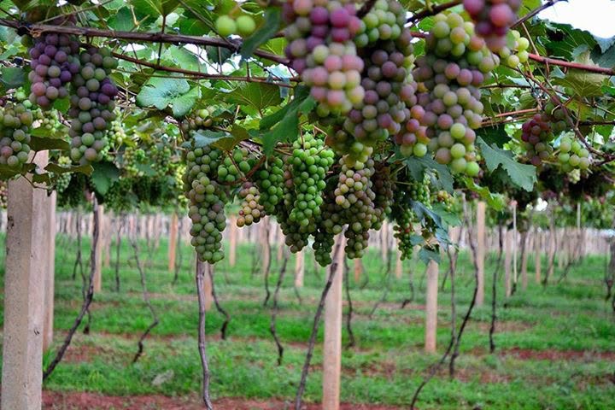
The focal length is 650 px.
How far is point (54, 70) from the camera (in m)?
1.234
